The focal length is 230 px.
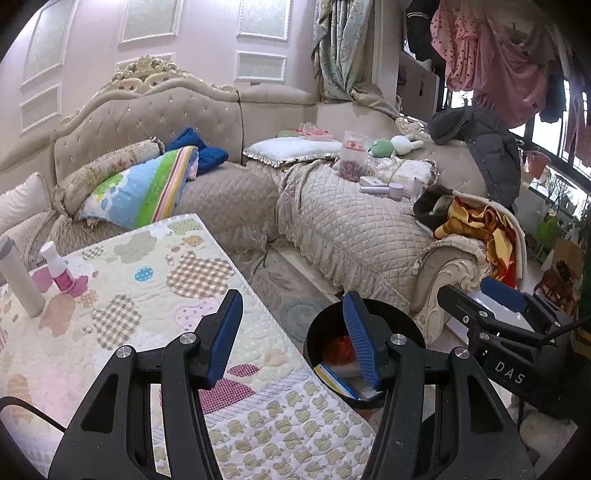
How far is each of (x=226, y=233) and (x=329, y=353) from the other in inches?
35.09

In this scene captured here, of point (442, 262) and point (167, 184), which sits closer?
point (442, 262)

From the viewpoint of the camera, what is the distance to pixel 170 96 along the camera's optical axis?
114.2 centimetres

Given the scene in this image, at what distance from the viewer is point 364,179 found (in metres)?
1.086

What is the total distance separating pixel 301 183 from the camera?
1178 millimetres

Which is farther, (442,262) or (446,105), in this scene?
(446,105)

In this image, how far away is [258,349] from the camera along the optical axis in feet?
0.921

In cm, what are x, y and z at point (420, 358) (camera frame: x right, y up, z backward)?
(4.7, -4.3, -6.7)

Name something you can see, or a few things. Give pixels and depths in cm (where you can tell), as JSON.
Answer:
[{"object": "white tube", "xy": [18, 284]}, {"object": "patterned quilted cover", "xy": [122, 317], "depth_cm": 28.5}, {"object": "pink bottle", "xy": [61, 273]}]

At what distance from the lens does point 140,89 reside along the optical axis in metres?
1.065

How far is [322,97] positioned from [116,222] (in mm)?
2001

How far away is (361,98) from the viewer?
1.392 m

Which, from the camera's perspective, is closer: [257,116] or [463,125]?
[463,125]

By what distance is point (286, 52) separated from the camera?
1554 mm

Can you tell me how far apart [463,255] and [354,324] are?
62.0 cm

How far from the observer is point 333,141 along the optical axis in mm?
1578

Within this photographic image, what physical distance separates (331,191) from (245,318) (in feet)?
2.722

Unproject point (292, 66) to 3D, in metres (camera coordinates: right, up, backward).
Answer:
(-0.003, 1.623, -1.654)
